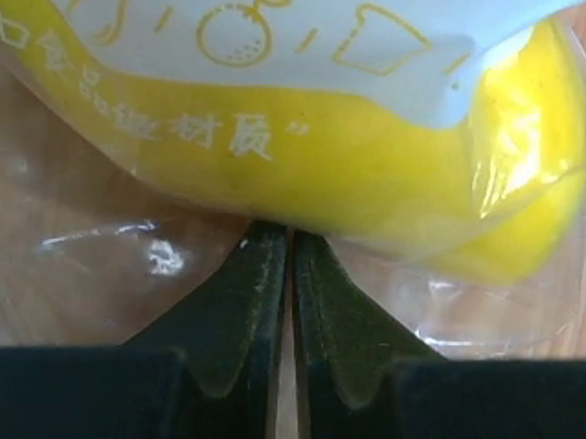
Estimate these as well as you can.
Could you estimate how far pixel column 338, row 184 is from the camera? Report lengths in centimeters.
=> 10.1 centimeters.
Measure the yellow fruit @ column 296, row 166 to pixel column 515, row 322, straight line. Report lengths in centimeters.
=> 8.9 centimeters.
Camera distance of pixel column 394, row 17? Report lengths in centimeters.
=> 8.2 centimeters.
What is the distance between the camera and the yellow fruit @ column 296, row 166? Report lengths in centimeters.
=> 9.9 centimeters.
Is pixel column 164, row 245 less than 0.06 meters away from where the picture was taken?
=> No.
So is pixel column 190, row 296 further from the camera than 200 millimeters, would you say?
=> No.
